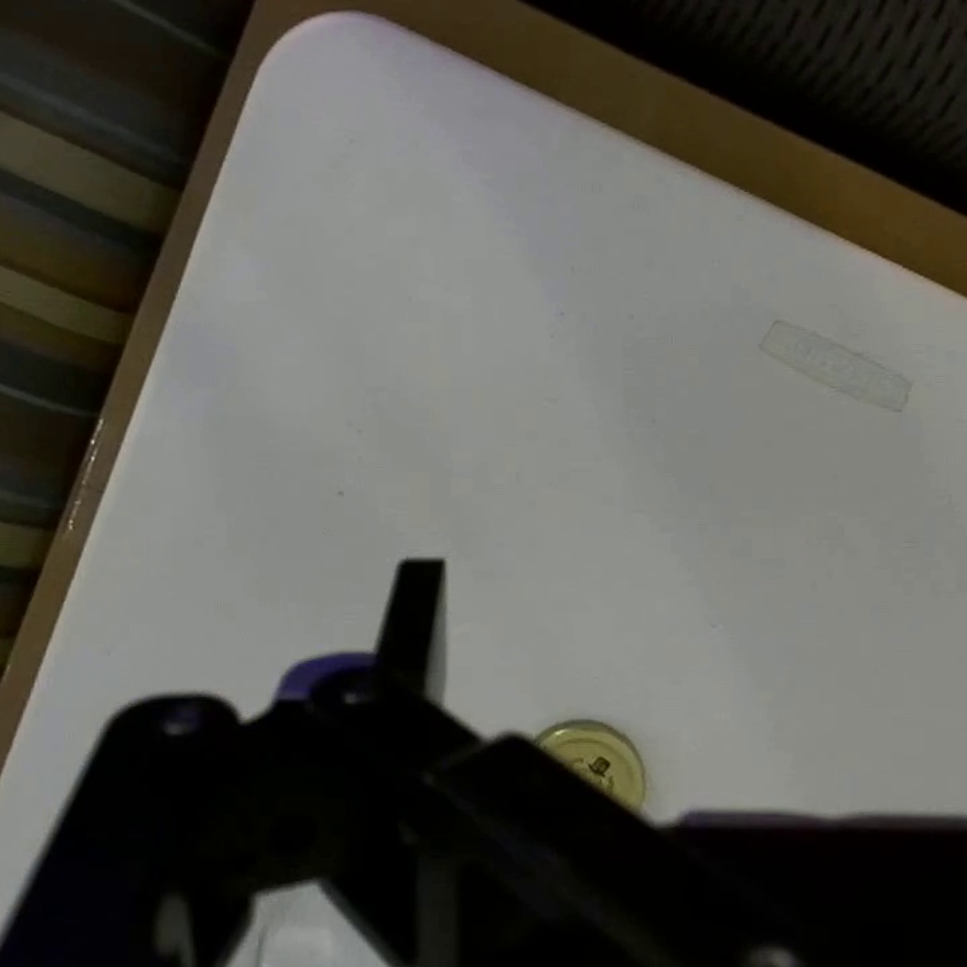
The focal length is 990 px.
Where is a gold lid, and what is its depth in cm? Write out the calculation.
Position in the image: (582, 740)
Edges: (558, 725), (645, 785)
Span in pixels = √((645 − 558)² + (785 − 725)²) = 106 px
Actual span ≈ 5.7 cm
Depth = focal length × actual span / span in pixels = 990 × 5.7 / 106 = 53.2 cm
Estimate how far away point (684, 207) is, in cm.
45.2
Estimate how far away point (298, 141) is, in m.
0.44
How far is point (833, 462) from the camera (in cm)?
47.9
